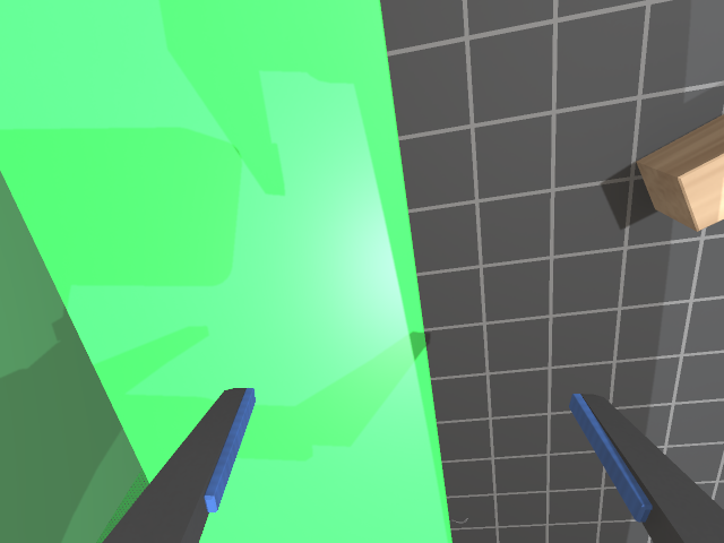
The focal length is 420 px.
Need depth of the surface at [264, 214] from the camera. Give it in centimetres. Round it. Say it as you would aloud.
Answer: Fourteen centimetres
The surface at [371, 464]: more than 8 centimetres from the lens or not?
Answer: Yes
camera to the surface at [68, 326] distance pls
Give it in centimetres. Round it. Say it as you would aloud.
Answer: Fifty-one centimetres
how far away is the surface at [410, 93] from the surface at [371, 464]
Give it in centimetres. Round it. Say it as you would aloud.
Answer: Sixteen centimetres
